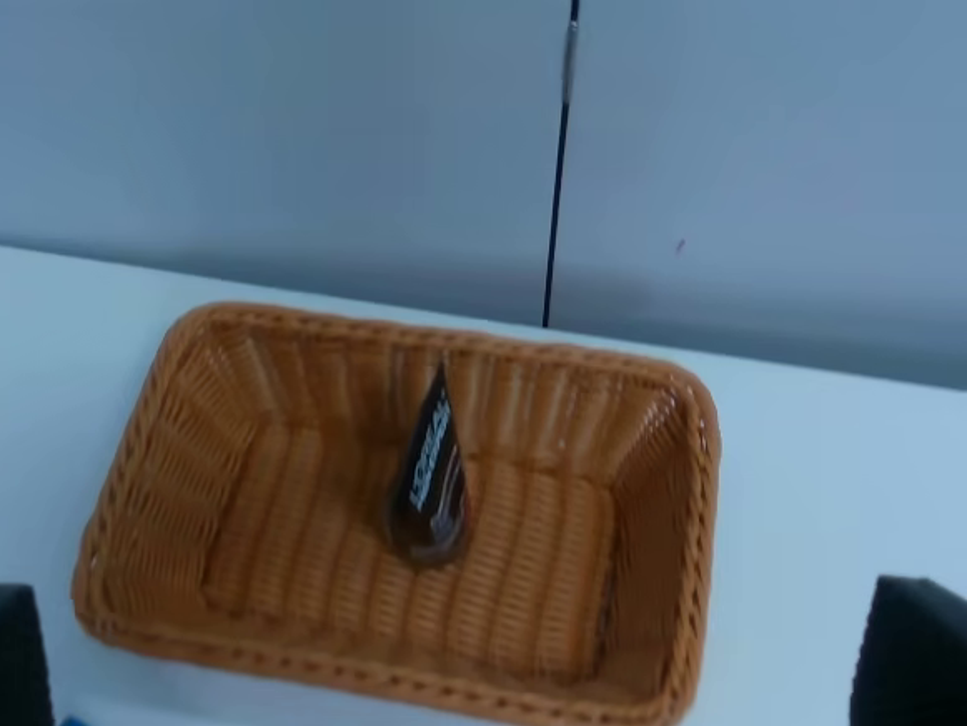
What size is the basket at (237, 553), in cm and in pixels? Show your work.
Physical size ≈ 29.5 cm
Opposite edges: (116, 456), (709, 566)
Size in pixels = √((709 - 116)² + (566 - 456)²) = 603 px
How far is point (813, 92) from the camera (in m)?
0.46
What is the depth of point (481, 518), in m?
0.56
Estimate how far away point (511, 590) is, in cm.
54.3
